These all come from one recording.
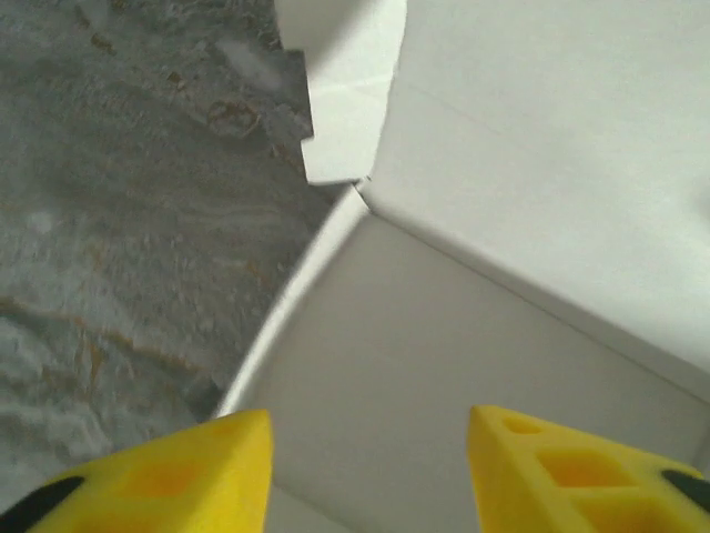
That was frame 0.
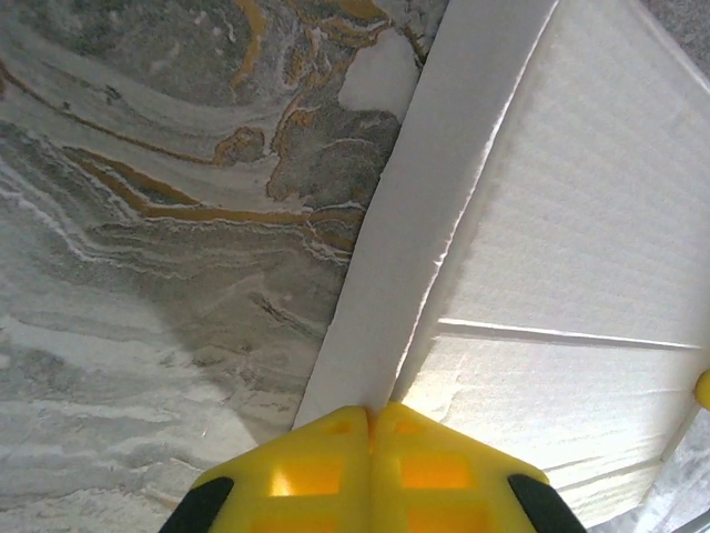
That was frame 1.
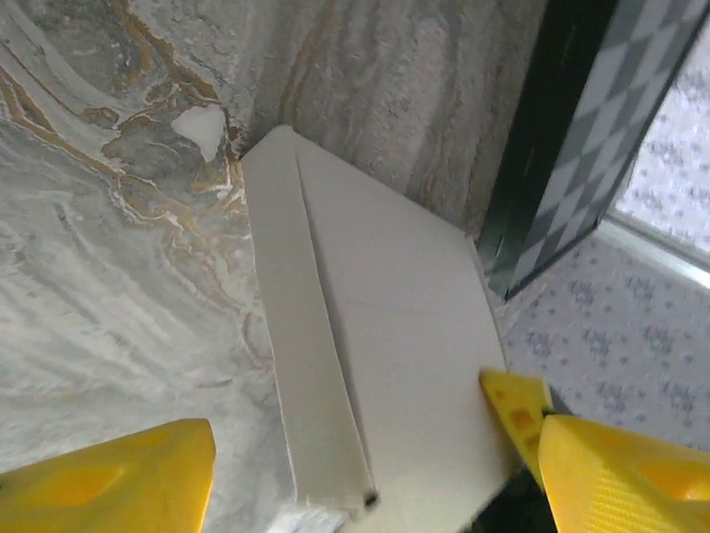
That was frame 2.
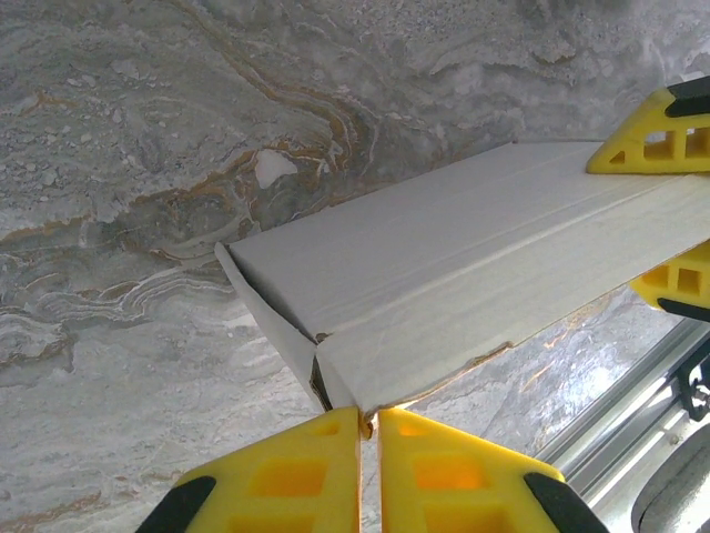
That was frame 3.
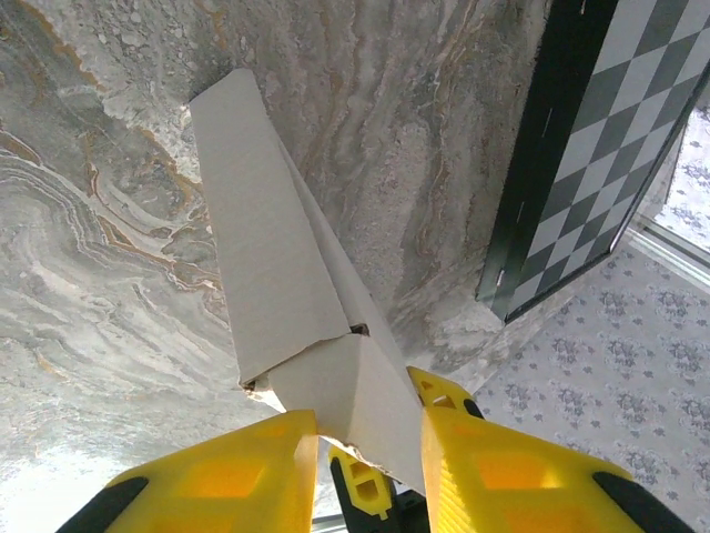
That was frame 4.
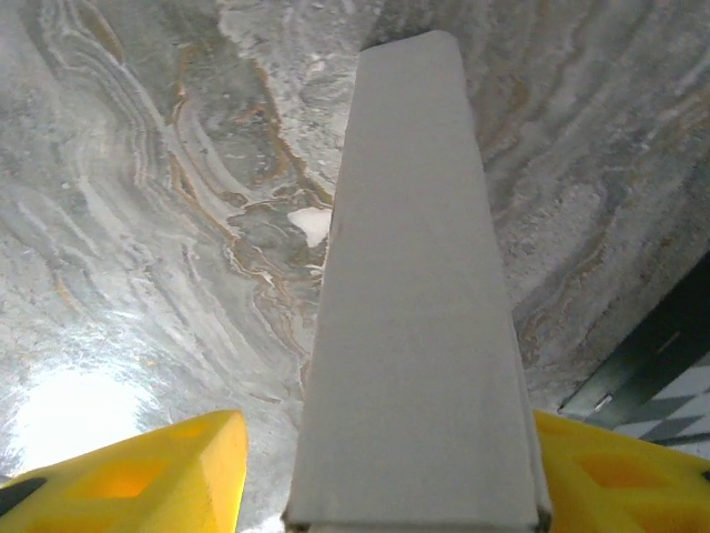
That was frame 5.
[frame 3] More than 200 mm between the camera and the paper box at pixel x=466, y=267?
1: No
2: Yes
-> 1
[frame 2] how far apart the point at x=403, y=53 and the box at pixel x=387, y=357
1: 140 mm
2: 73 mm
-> 1
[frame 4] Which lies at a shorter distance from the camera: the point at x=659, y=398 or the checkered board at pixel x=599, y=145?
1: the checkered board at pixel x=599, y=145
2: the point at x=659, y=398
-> 1
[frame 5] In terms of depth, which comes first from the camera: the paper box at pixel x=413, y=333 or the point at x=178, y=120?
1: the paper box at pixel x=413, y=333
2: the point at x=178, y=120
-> 1
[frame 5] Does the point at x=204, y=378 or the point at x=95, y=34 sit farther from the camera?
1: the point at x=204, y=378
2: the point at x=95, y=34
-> 1
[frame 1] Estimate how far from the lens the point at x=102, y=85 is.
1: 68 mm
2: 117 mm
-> 1
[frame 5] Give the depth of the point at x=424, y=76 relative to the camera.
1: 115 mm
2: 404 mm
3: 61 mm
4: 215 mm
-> 1
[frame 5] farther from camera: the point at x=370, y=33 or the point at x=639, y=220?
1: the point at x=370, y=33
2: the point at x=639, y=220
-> 2
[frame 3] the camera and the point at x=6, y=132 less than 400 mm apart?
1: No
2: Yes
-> 2
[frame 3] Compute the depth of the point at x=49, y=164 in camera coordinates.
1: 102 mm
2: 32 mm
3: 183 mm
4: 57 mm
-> 3
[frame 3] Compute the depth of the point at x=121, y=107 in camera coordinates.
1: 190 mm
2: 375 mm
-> 1
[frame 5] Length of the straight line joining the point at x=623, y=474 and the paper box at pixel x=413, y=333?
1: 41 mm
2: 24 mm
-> 1
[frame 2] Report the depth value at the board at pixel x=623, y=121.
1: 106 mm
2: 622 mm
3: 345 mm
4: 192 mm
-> 3
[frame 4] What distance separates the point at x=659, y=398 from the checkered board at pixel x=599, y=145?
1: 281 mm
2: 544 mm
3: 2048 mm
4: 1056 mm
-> 2
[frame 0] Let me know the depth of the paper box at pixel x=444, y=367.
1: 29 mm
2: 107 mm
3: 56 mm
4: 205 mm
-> 4
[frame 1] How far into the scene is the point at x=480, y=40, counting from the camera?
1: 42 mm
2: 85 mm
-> 2
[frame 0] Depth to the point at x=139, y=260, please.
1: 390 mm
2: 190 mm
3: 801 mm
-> 2
